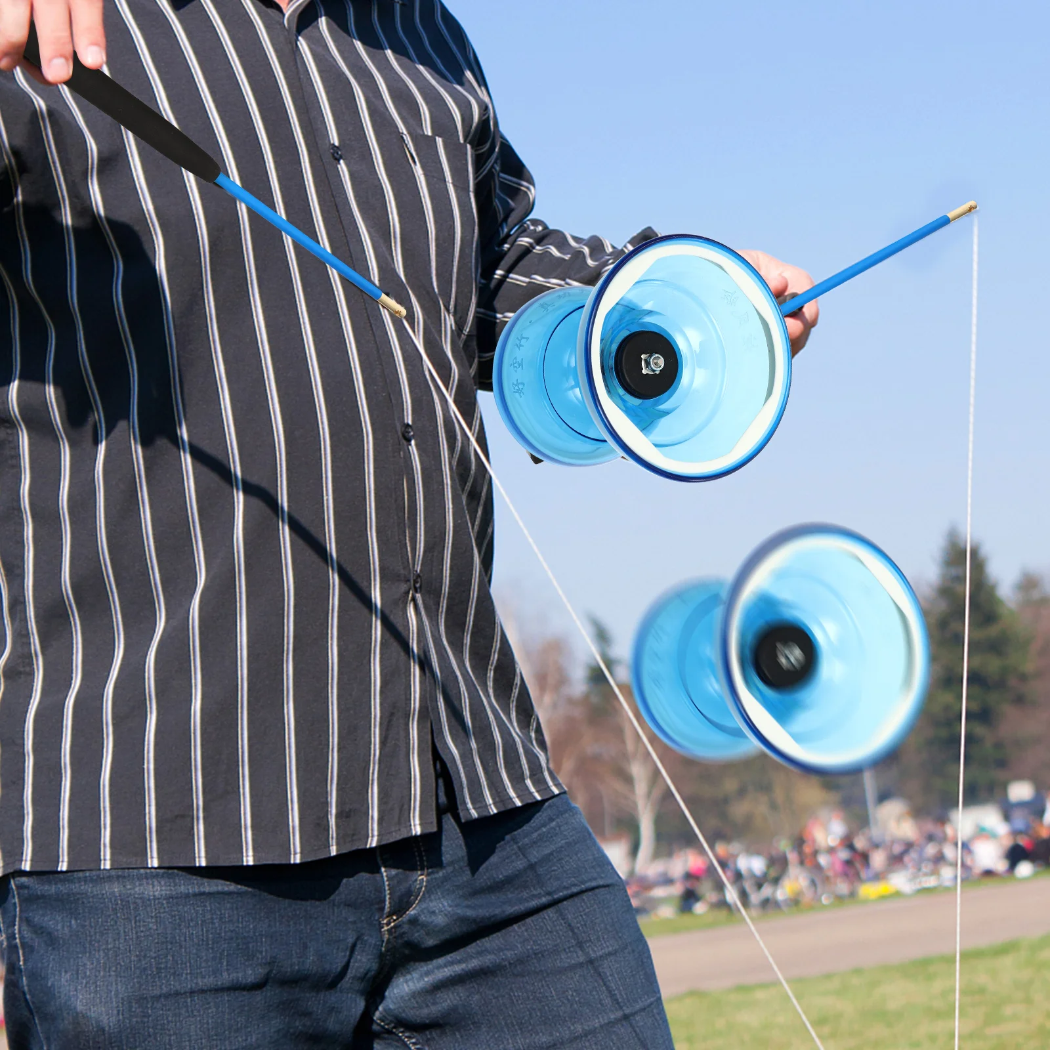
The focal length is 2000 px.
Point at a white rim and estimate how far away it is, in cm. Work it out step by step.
Location: (623, 419)
Opposite edges: (675, 243), (688, 472)
Size in pixels = sqrt((688 - 675)^2 + (472 - 243)^2) = 229 px
True size ≈ 12.1 cm
Depth = focal length * true size / size in pixels = 2000 * 12.1 / 229 = 105.7 cm
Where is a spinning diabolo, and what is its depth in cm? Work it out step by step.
Location: (787, 655)
Opposite edges: (634, 682), (924, 632)
Size in pixels = sqrt((924 - 634)^2 + (682 - 632)^2) = 294 px
True size ≈ 15.1 cm
Depth = focal length * true size / size in pixels = 2000 * 15.1 / 294 = 102.7 cm
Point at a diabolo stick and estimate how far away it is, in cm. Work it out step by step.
Location: (191, 157)
Opposite edges: (31, 38), (405, 312)
Size in pixels = sqrt((405 - 31)^2 + (312 - 38)^2) = 464 px
True size ≈ 23.6 cm
Depth = focal length * true size / size in pixels = 2000 * 23.6 / 464 = 101.7 cm
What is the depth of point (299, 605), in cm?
110.3
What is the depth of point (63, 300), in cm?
108.4
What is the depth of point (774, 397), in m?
1.06
